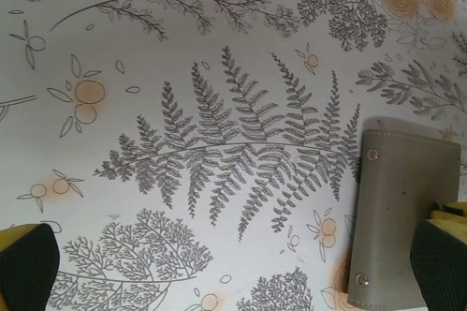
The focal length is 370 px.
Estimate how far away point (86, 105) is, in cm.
16.5
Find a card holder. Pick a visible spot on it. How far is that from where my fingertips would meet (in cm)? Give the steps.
Where the fingertips would meet: pixel (232, 239), depth ~ 9.4 cm
Card holder: pixel (400, 227), depth ~ 21.6 cm
Ahead = object depth - fingertip depth = 21.6 - 9.4 = 12.2 cm
Right of the fingertips ~ 10.2 cm
Down from the fingertips ~ 3.8 cm
Distance = sqrt(ahead**2 + right**2 + down**2) = sqrt(12.2**2 + 10.2**2 + 3.8**2) = 16.3 cm
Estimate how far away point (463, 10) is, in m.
0.274
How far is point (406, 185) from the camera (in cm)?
21.9
